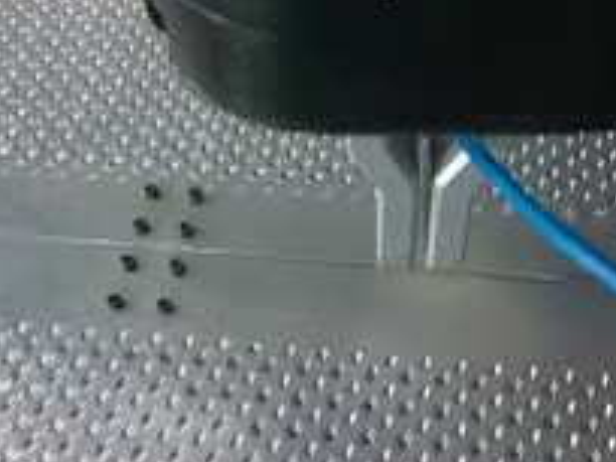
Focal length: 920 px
**Question:** Give the depth of pixel (336, 445) relative to the camera. (Unit: inches) Round it. Reply in plain English.
**Answer:** Looks like 20 inches.

**Question:** Does pixel (339, 375) fall at a range of less than 50 inches from the camera? Write 1 for yes and 0 for no.
**Answer:** 1

**Question:** What margin of depth does pixel (10, 10) have over pixel (566, 369) (inches)? Round it. Reply in plain English.
**Answer:** Around 9 inches deeper.

**Question:** does pixel (89, 194) exceed 14 inches in distance from the camera
Write 1 for yes and 0 for no.
**Answer:** 1

**Question:** What's the camera depth reading for pixel (107, 357) (inches)? Round it. Reply in plain English.
**Answer:** 21 inches, roughly.

